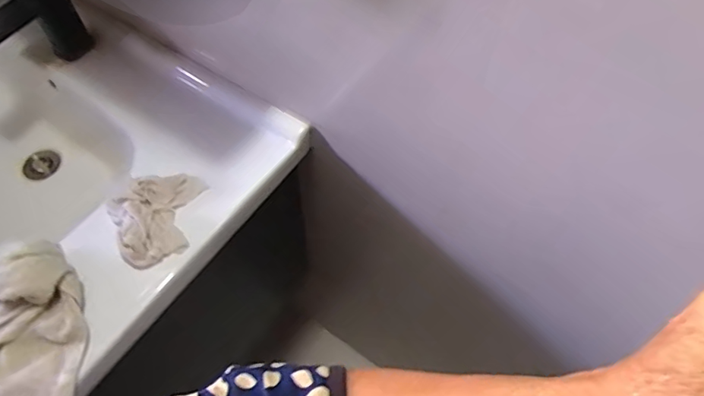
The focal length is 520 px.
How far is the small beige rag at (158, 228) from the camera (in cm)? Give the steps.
Endpoints: (122, 259), (207, 185)
True size ≈ 13.0 cm
Size in pixels = √((207 - 122)² + (259 - 185)²) = 113 px
Depth = focal length × true size / size in pixels = 520 × 13.0 / 113 = 59.8 cm
